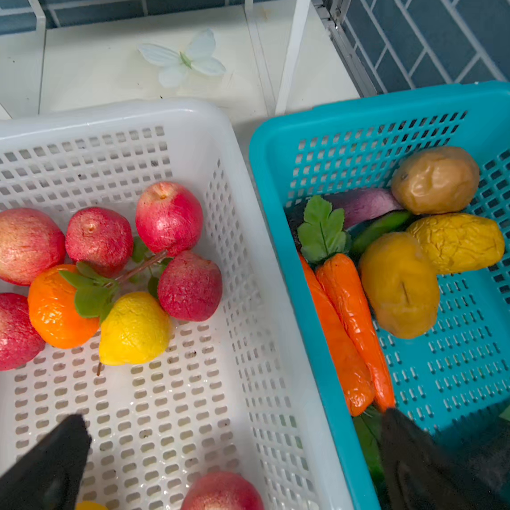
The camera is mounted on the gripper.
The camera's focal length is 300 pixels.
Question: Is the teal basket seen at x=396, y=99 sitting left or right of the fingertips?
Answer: Pretty sure it's right.

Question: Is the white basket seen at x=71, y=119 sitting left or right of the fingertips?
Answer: Pretty sure it's left.

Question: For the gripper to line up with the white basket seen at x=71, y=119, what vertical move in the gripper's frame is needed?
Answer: 7 cm up relative to the gripper axis.

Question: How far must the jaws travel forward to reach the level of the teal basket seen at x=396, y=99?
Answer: Something like 22 cm.

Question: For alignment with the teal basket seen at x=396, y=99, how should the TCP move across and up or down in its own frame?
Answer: The gripper should go 14 cm right and 8 cm up.

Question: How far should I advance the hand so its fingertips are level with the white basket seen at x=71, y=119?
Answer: Something like 19 cm.

